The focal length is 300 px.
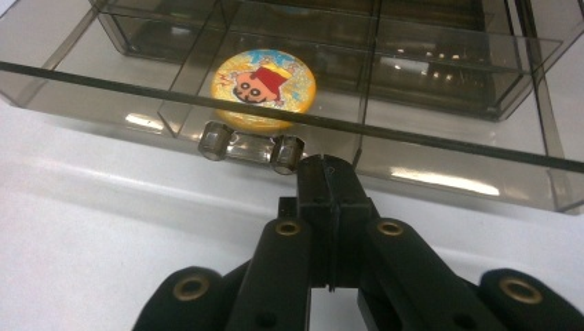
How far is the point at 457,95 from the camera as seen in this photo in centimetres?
16.3

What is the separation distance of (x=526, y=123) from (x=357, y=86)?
9.5 cm

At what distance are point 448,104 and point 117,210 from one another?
0.179 m

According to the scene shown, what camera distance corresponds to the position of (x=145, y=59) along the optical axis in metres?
0.191

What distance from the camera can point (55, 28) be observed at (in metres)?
0.138

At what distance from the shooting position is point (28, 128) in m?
0.162

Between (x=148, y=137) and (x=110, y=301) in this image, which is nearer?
(x=110, y=301)

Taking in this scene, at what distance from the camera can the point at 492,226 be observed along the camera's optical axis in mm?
134

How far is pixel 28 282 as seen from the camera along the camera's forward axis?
0.398ft

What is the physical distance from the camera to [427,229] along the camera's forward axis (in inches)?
5.28

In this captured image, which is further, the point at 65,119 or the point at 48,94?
the point at 65,119

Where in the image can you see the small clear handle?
[251, 146]

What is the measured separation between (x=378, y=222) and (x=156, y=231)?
0.102 metres

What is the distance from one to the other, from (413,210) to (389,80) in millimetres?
75

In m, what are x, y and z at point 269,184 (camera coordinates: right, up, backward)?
(-0.011, -0.009, -0.145)

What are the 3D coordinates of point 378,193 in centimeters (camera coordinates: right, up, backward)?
(4.1, -1.4, -14.2)

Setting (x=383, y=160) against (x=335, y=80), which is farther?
(x=335, y=80)

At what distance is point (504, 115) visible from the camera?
0.528ft
